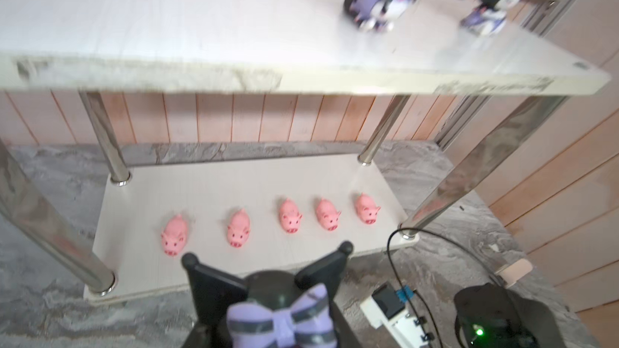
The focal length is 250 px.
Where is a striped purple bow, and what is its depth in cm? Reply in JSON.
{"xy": [266, 331], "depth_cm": 6.5}
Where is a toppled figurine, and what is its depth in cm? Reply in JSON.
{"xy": [291, 216], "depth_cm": 37.7}
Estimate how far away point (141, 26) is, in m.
0.124
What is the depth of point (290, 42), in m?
0.141
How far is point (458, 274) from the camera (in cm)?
46.1
